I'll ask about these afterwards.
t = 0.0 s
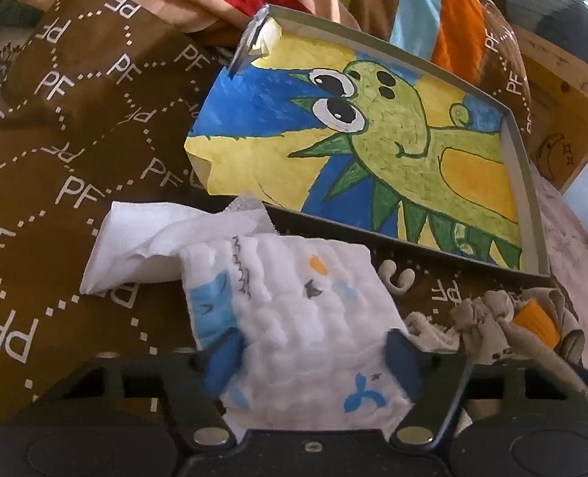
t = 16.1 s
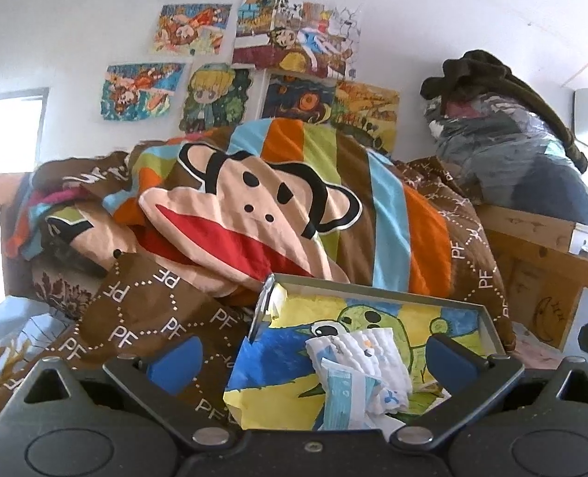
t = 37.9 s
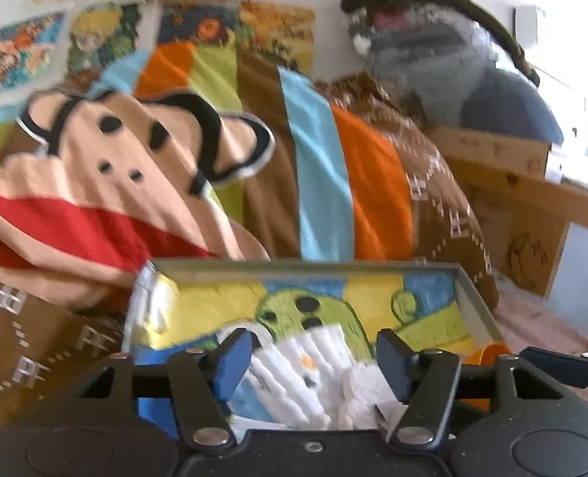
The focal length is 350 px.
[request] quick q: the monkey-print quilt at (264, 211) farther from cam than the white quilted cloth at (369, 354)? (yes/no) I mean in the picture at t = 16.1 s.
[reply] Yes.
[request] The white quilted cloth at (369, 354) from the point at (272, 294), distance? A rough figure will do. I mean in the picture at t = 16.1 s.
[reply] Approx. 7 in.
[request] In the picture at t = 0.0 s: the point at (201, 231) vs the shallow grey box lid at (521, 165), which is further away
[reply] The shallow grey box lid at (521, 165).
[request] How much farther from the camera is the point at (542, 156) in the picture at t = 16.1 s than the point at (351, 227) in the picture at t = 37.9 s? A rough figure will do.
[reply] 19 in.
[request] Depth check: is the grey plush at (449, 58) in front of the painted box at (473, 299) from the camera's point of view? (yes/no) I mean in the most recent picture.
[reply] No.
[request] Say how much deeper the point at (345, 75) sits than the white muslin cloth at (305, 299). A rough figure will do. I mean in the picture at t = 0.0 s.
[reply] Approx. 8 in.
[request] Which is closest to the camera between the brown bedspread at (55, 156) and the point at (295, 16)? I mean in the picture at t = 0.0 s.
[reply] The brown bedspread at (55, 156).
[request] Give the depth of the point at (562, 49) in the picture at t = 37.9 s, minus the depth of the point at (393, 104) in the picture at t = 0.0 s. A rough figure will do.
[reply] 34 in.
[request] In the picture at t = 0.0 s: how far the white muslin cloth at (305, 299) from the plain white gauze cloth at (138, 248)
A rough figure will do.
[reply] Approx. 3 in.
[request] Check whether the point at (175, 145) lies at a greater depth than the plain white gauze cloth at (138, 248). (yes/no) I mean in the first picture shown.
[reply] Yes.
